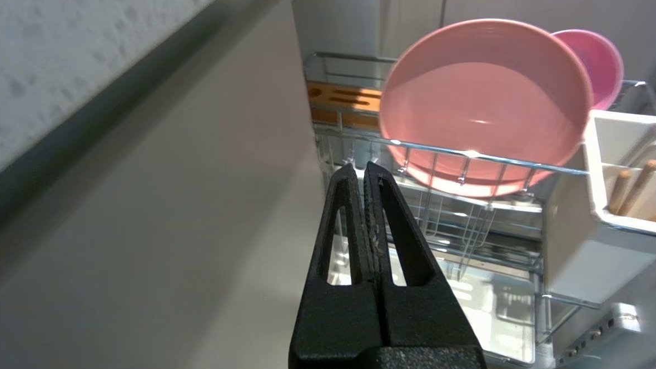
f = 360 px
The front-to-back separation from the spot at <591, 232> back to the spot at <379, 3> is 17.1 cm.
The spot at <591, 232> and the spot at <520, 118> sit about 13.7 cm from each other.
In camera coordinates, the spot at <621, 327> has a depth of 43.8 cm.
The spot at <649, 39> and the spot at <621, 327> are 37.3 cm apart.
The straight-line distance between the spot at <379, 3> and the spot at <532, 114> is 26.7 cm.
